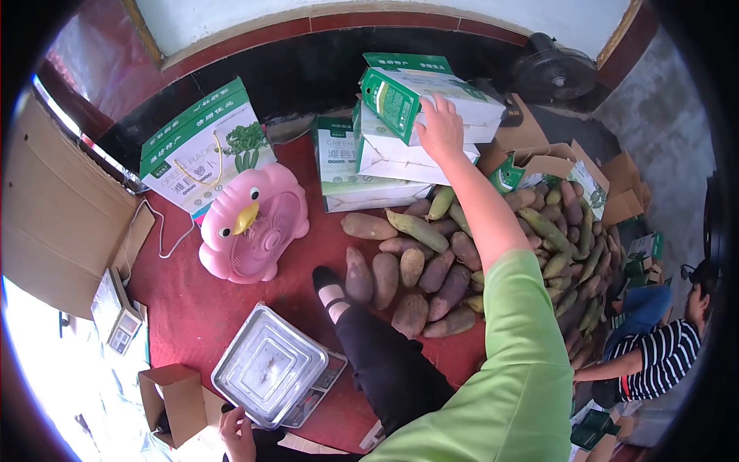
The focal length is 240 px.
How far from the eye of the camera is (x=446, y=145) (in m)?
0.359

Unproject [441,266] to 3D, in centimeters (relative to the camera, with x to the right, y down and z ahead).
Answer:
(23.6, 11.1, 68.1)

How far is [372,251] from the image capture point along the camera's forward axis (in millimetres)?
754

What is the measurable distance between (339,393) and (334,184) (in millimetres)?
660

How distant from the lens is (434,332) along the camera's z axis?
0.647 meters

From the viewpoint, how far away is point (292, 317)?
2.224ft

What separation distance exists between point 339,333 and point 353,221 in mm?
334

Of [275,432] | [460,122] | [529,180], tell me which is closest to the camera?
[460,122]

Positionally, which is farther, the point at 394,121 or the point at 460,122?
the point at 394,121

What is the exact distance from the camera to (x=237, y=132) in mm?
506

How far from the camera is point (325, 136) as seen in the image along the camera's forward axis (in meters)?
0.748

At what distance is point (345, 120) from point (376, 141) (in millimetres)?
397

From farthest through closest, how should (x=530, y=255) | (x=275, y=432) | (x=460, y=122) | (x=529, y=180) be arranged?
(x=529, y=180), (x=275, y=432), (x=460, y=122), (x=530, y=255)

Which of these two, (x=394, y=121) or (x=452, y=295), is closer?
(x=394, y=121)

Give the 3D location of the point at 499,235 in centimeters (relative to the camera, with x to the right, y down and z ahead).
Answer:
(18.0, 0.8, 27.5)

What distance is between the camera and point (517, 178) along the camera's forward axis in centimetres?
64.1

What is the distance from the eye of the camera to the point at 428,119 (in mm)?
377

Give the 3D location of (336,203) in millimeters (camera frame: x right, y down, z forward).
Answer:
(-83, -82, 725)

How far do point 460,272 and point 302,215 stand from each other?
52.3cm

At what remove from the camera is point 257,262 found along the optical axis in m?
0.604

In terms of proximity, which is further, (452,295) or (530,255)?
(452,295)

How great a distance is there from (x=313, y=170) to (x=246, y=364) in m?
0.698

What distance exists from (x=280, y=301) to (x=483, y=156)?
0.914 metres
